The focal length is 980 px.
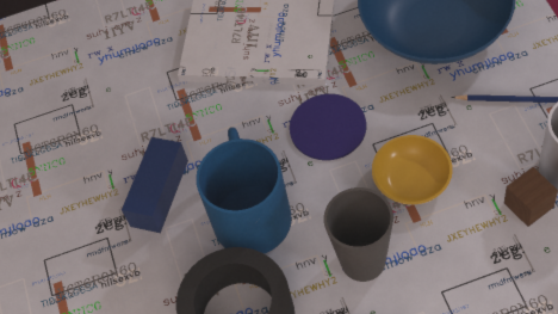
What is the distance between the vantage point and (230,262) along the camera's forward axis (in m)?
0.967

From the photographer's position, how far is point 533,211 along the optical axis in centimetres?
97.7

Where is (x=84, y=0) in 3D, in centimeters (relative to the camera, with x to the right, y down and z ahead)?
(-24.6, -19.8, 123.6)

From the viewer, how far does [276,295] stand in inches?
37.13

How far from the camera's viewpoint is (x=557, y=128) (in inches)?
39.88

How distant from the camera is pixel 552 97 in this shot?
1.070 m

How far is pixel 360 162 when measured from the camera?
1064 mm

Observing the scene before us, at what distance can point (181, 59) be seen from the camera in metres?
1.153

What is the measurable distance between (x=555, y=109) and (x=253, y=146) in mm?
303

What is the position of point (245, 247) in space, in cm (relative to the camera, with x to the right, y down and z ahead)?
(-3.4, 9.0, 97.4)

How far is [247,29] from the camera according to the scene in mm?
1164
